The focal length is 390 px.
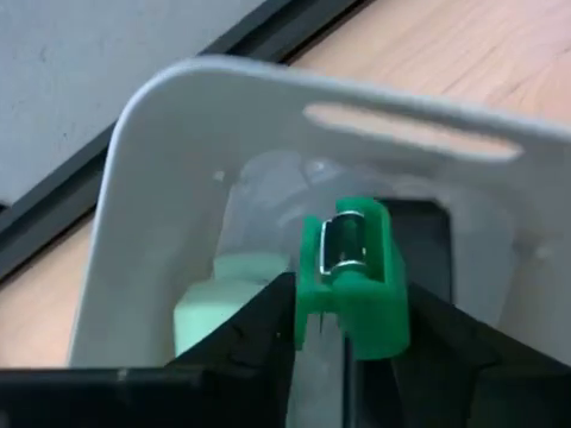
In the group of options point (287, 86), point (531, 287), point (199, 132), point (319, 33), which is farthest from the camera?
point (319, 33)

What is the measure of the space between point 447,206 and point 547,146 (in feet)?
0.243

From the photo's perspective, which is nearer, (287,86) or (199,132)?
(287,86)

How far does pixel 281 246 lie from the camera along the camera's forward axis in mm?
168

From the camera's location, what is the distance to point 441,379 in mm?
70

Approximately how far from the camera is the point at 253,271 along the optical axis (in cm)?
15.3

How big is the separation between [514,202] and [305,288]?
10.5 cm

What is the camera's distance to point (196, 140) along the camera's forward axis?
0.119m

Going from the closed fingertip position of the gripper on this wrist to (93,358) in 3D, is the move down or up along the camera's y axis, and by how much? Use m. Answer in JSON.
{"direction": "down", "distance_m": 0.018}

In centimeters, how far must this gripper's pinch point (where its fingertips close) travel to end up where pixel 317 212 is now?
6.0

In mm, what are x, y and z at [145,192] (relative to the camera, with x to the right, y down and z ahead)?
(-38, -6, 107)

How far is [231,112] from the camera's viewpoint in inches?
4.35

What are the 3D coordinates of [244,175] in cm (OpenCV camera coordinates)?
(-1.7, -1.6, 16.5)

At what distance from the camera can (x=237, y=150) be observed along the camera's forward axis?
145 millimetres

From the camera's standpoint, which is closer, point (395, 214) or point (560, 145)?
point (560, 145)

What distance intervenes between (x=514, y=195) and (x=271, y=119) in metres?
0.090

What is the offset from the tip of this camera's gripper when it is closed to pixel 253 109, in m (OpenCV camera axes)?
(-0.023, -0.050, 0.000)

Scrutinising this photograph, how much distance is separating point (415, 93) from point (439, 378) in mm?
123

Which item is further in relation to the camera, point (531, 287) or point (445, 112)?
point (531, 287)

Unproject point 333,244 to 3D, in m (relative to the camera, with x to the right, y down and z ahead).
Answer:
(0.010, 0.007, 0.082)

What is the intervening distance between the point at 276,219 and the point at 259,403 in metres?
0.112

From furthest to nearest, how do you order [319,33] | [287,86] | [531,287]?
1. [319,33]
2. [531,287]
3. [287,86]

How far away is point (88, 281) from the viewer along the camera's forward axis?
3.70 inches

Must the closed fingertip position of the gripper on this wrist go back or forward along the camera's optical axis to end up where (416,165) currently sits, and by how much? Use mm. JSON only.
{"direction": "forward", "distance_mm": 29}

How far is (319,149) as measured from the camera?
147 mm

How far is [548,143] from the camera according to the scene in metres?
0.083

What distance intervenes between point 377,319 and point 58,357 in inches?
6.90
